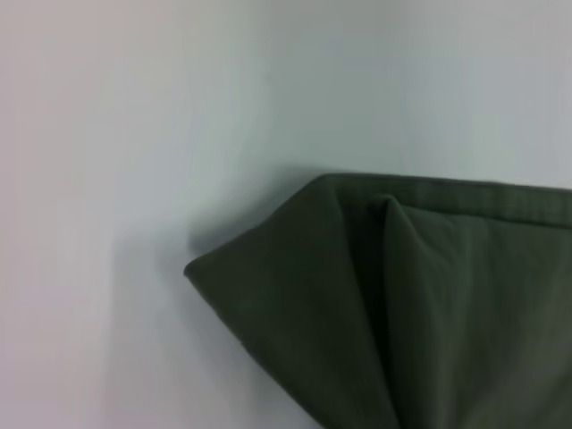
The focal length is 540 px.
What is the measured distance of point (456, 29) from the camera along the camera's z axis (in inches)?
11.55

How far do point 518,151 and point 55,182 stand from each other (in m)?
0.252

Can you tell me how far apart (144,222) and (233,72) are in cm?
7.1

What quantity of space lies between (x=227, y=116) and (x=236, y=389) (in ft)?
0.350

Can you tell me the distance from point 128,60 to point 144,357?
106 mm

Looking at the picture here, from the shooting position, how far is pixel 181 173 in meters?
0.204

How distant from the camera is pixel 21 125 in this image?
17.6cm

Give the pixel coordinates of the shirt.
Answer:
(429,305)

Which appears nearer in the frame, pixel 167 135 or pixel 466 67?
pixel 167 135

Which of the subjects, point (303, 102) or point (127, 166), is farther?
point (303, 102)

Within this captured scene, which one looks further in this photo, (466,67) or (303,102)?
(466,67)

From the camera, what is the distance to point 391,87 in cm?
26.5

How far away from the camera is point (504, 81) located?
313 millimetres

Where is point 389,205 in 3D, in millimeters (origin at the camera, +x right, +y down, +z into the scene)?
(51, -6, 253)

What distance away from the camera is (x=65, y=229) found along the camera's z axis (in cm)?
18.1

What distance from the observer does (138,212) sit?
0.195 m

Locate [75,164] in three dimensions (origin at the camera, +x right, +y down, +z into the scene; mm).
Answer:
(-69, -18, 184)

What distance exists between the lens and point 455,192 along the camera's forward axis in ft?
0.930
